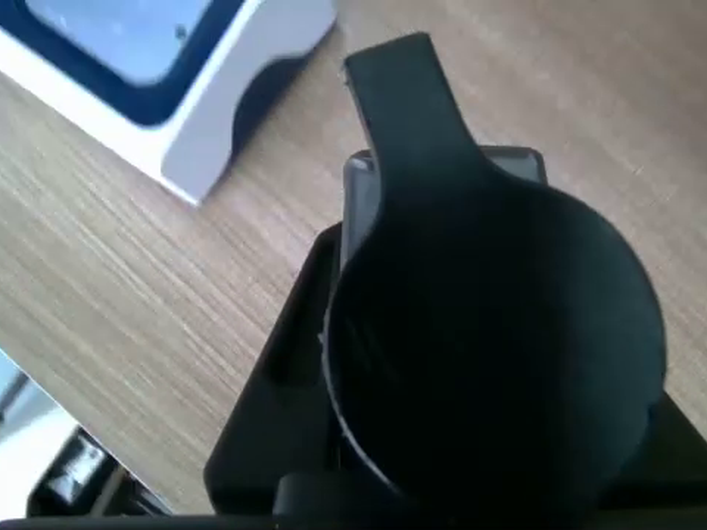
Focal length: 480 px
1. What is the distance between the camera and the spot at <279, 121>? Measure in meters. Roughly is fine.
It's about 0.23m away.
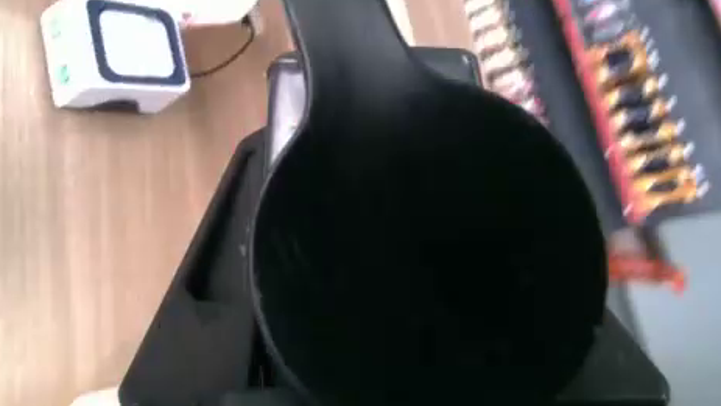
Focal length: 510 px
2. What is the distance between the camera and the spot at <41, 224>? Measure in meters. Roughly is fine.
It's about 0.42m away.
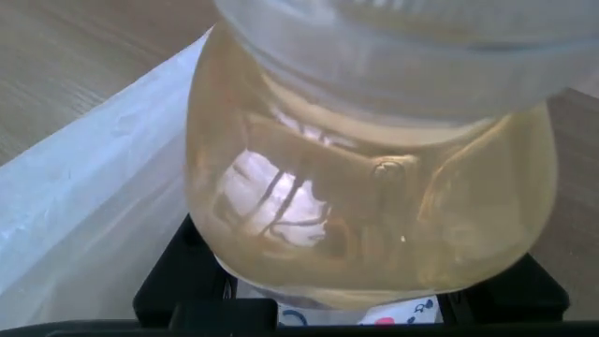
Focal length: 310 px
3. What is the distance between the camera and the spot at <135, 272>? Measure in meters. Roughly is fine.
It's about 0.19m away.
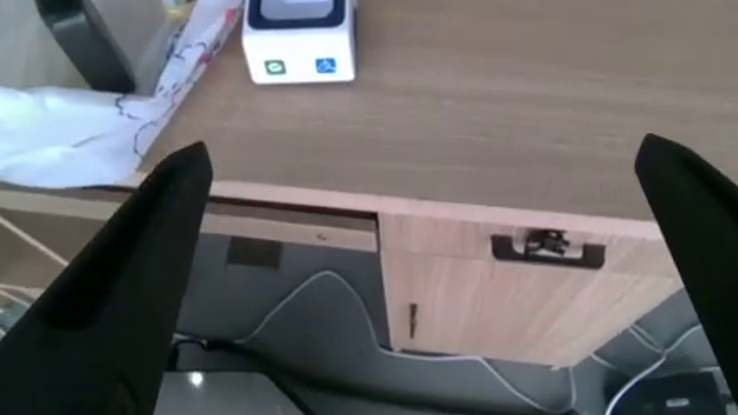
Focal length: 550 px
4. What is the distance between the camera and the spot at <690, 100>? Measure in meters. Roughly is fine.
It's about 0.49m away.
